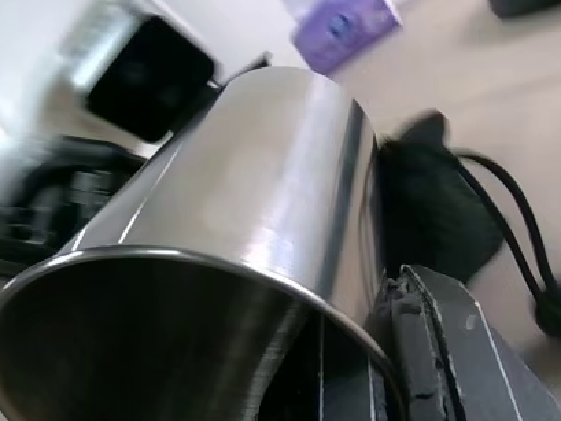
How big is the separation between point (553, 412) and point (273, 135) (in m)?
0.064

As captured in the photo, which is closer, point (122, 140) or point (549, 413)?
point (549, 413)

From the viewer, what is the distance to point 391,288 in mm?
87

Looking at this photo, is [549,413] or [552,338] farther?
[552,338]

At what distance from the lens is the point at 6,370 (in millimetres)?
75

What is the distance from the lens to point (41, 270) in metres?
0.069

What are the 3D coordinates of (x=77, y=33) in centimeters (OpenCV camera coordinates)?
(-6.5, -5.7, 18.0)

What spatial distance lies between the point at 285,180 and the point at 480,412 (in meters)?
0.044

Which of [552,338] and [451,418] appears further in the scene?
[552,338]

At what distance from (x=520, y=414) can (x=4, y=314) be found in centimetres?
6.5

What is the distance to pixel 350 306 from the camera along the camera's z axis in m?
0.068

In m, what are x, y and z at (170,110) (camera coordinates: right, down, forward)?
(-0.039, -0.035, 0.197)

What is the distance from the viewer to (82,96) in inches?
7.11

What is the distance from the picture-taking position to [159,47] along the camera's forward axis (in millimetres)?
183

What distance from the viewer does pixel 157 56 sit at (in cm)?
18.4

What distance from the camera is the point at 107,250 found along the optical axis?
0.068 m

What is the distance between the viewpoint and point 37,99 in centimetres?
18.5

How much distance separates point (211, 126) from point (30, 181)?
0.362 ft

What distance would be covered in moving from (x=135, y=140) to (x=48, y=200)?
0.035 m

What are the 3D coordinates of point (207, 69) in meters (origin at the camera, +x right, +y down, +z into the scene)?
(-0.025, -0.050, 0.196)
